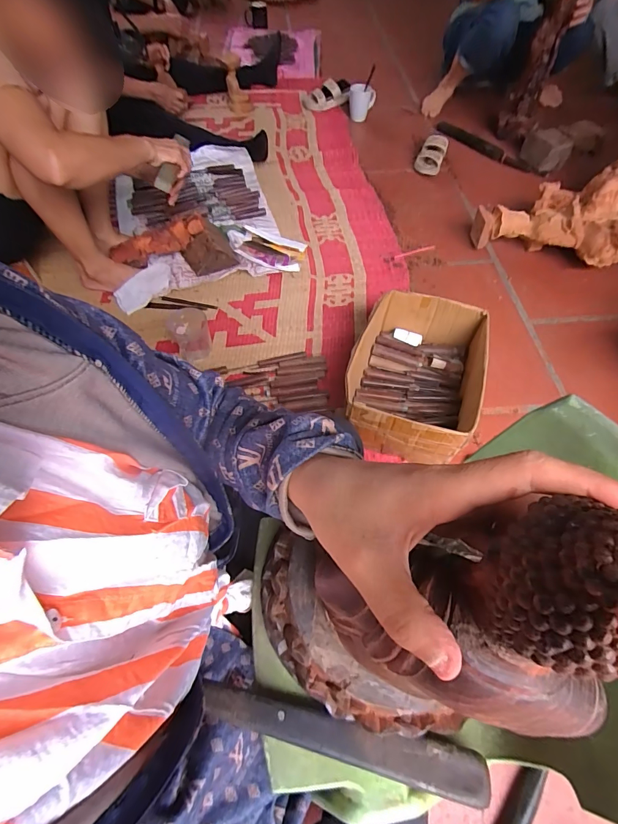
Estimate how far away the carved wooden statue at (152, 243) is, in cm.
100.1
